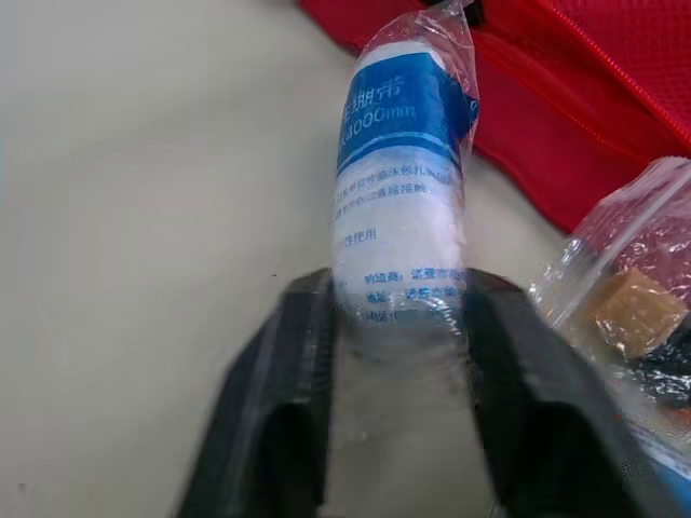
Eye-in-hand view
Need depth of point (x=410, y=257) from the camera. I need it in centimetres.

8.3 cm

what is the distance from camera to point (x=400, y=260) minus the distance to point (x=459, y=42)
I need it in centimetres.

-3.4 cm

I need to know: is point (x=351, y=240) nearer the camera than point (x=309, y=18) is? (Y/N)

Y

